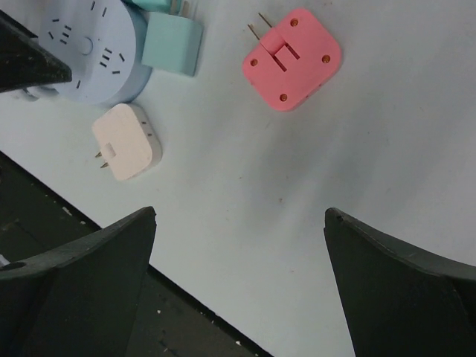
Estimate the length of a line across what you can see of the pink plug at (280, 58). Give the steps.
True size ≈ 6.3 cm
Opposite edges: (252, 84), (320, 23)
Apparent size = √((320 − 252)² + (84 − 23)²) = 91 px
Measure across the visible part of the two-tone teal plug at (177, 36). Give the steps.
True size ≈ 4.3 cm
Opposite edges: (147, 31), (200, 41)
Apparent size = √((200 − 147)² + (41 − 31)²) = 54 px
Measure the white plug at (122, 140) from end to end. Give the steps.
True size ≈ 6.5 cm
Opposite edges: (108, 111), (139, 173)
Apparent size = √((139 − 108)² + (173 − 111)²) = 69 px
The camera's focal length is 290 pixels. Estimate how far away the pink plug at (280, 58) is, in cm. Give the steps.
Distance from the camera = focal length × true size ÷ apparent size = 290 × 6.3 ÷ 91 = 20.1 cm
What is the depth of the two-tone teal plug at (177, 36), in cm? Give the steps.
Distance from the camera = focal length × true size ÷ apparent size = 290 × 4.3 ÷ 54 = 23.1 cm
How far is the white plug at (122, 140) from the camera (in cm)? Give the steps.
Distance from the camera = focal length × true size ÷ apparent size = 290 × 6.5 ÷ 69 = 27.3 cm
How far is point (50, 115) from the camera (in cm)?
31.7
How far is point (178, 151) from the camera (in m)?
0.27
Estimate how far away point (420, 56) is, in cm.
20.0
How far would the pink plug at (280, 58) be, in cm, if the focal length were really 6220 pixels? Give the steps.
Distance from the camera = focal length × true size ÷ apparent size = 6220 × 6.3 ÷ 91 = 430.6 cm
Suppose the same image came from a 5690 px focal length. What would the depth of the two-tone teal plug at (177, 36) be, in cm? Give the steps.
Distance from the camera = focal length × true size ÷ apparent size = 5690 × 4.3 ÷ 54 = 453.1 cm
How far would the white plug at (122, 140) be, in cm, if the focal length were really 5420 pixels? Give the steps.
Distance from the camera = focal length × true size ÷ apparent size = 5420 × 6.5 ÷ 69 = 510.6 cm
